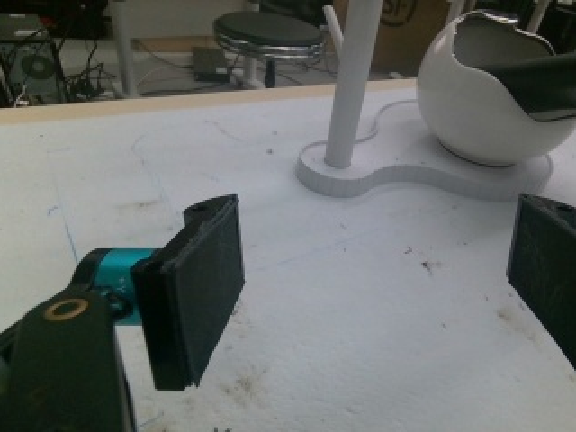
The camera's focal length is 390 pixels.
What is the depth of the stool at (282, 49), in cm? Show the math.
Physical size ≈ 26.5 cm
Edge pixels: (225, 49), (323, 49)
Size in the image = 323 - 225 = 98 px
Depth = focal length * physical size / size in the image = 390 * 26.5 / 98 = 105.5 cm
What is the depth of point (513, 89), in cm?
26.9
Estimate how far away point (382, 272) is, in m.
0.229
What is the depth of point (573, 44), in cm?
378.6
